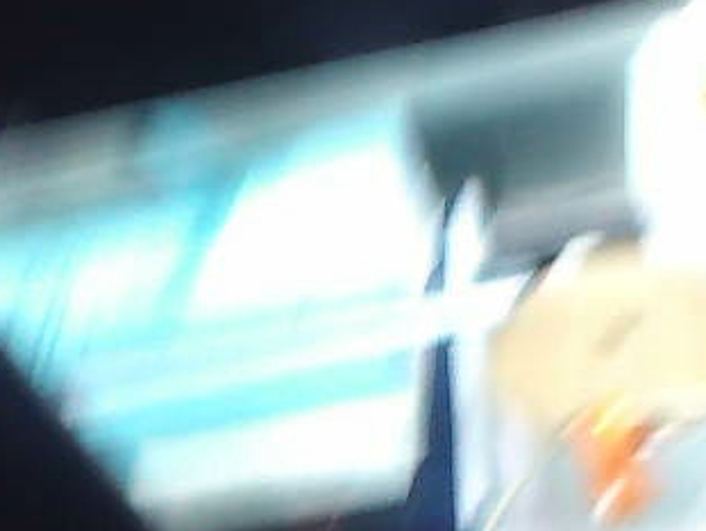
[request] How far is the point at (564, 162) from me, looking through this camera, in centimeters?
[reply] 57.5
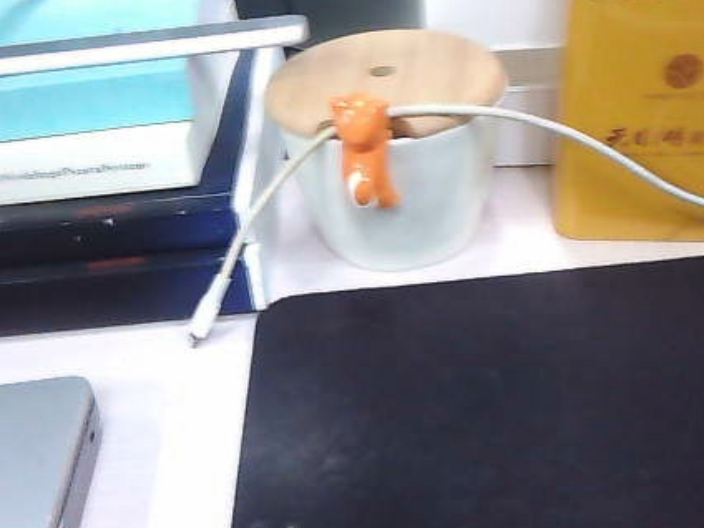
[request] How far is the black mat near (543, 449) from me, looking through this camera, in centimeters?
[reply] 26.1
